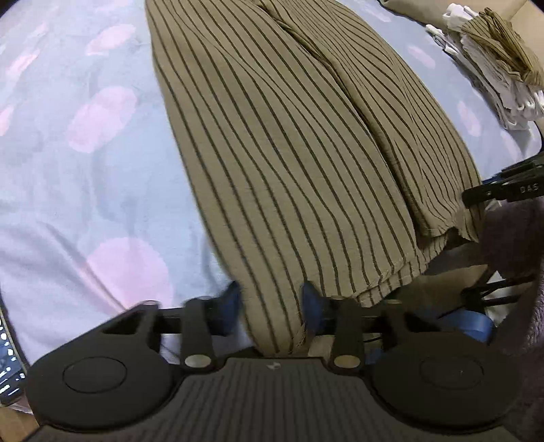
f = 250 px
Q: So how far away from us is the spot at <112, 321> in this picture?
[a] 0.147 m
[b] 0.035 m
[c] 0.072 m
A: c
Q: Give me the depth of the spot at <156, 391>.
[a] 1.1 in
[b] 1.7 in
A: b
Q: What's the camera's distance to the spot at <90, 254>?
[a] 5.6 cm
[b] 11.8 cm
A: b
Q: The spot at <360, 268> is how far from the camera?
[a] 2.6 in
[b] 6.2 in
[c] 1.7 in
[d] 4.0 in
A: b
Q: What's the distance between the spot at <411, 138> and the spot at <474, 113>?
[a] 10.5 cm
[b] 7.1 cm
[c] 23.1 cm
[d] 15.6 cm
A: c
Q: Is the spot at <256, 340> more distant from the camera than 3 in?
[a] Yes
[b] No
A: a
